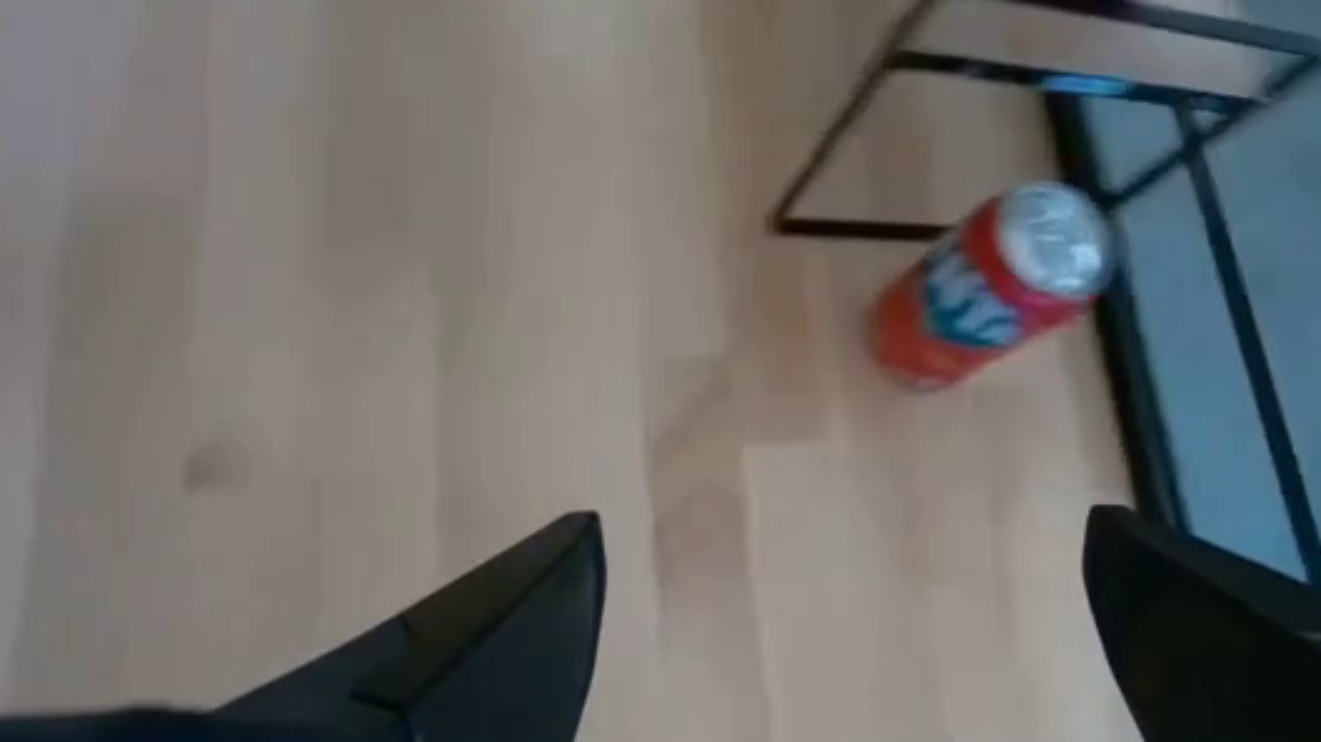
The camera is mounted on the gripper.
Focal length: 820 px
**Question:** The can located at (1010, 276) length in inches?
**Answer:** 5.0 inches

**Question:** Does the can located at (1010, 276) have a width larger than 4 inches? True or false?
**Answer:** false

